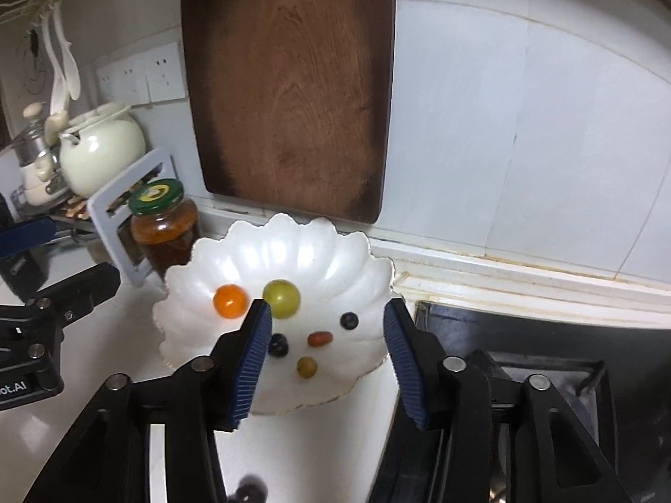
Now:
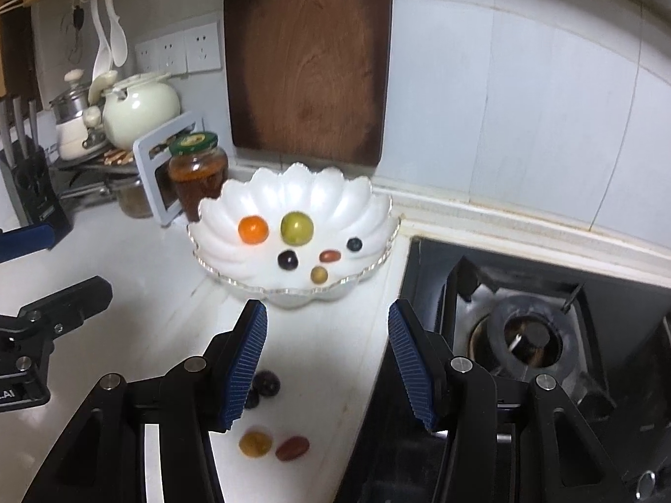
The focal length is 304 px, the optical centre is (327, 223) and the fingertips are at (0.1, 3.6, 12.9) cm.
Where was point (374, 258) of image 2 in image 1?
[373, 341]
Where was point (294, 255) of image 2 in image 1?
[279, 340]
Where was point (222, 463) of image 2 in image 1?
out of view
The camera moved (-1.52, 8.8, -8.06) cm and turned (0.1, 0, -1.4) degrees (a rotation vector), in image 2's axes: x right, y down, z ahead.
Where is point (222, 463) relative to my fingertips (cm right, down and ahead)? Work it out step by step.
Same point in image 1: out of view, so can't triangulate
Depth by eye ≈ 19.8 cm
Right of the camera ≈ -9.5 cm
Down from the camera ≈ 21.8 cm
Offset = (right, down, depth) − fingertips = (-9.5, 21.8, 19.8) − (0.1, 3.6, 12.9) = (-9.6, 18.2, 6.9) cm
If I closed now, would that point be between the fingertips? no
